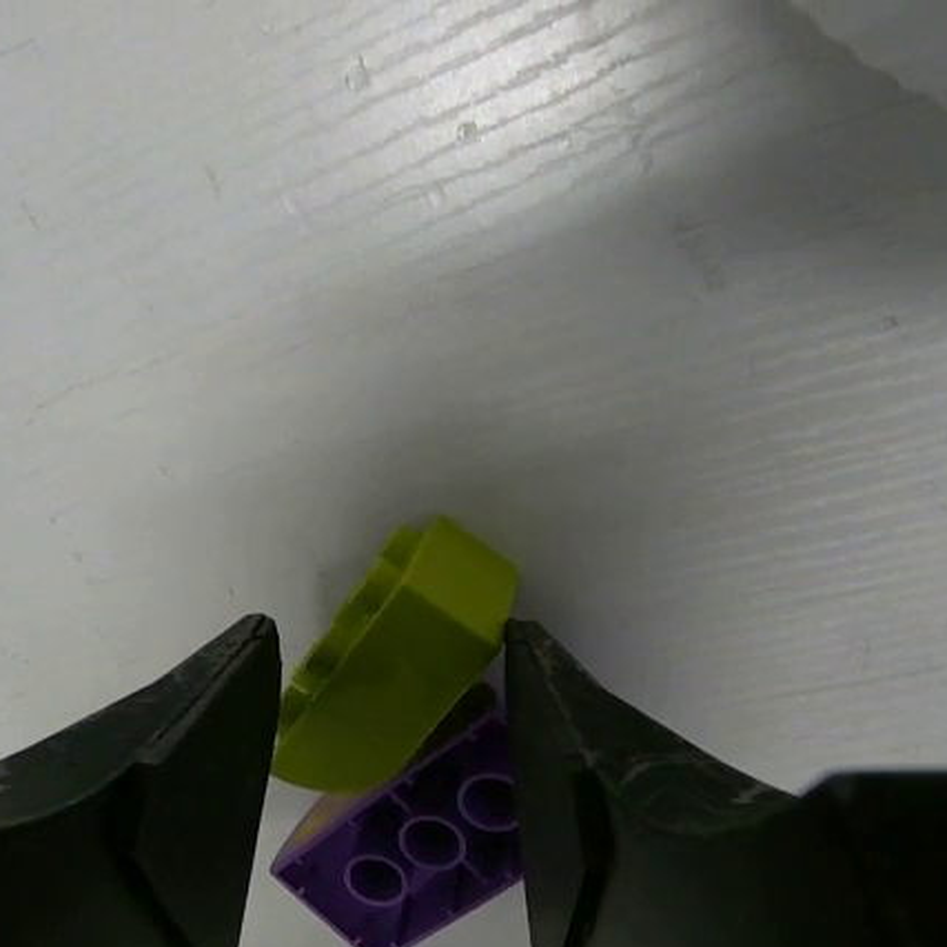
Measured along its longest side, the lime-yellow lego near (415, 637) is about 5.3 centimeters.
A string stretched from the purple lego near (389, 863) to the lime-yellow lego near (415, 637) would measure 5.5 centimeters.
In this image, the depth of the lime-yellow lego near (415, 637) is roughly 13.9 centimeters.
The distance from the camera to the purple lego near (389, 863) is 16.8 centimeters.
